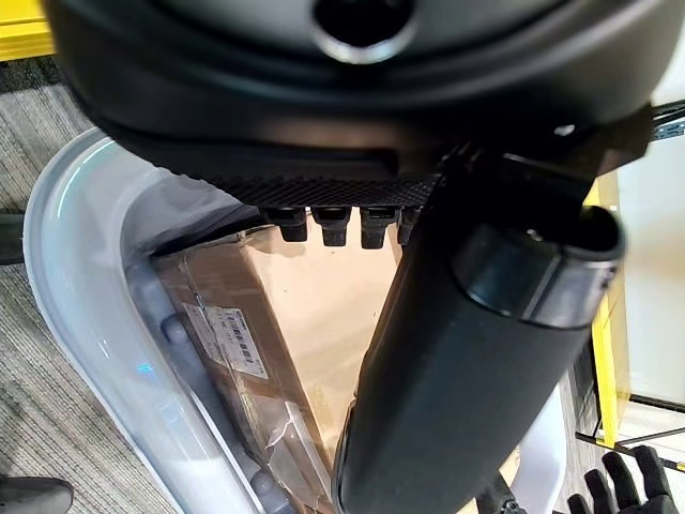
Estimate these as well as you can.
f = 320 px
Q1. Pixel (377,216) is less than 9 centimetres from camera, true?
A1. no

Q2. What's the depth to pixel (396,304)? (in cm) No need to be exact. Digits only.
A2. 6

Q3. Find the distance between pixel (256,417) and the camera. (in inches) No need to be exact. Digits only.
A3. 13

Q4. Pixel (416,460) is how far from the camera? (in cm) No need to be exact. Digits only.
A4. 7

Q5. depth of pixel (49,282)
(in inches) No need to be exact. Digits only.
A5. 5

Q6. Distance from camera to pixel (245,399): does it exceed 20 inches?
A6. no

